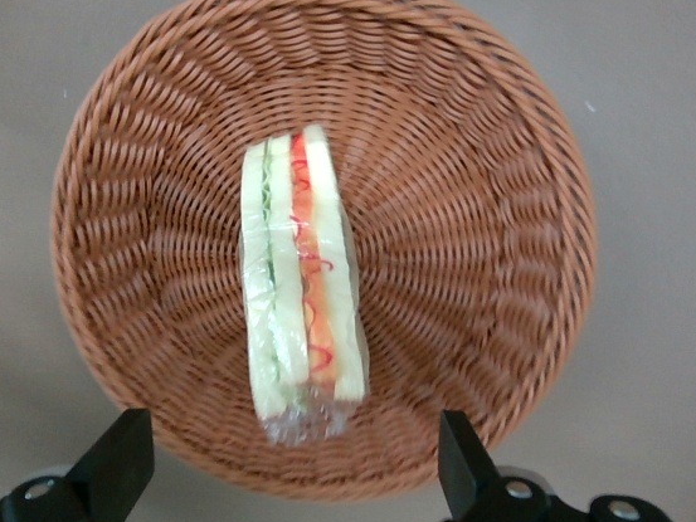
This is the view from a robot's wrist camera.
From the viewpoint of this photo, the point at column 247, row 242 is 234 millimeters away.
From the point at column 140, row 102 to the point at column 603, row 428 it is 359 millimeters.
Seen from the camera, the point at column 447, row 34 lies at a depth of 231 millimeters.
